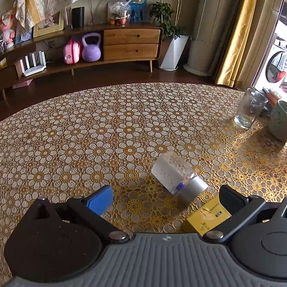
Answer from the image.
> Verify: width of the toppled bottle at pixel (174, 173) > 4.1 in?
Nope.
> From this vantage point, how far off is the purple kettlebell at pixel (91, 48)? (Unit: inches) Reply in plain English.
Its depth is about 43.6 in.
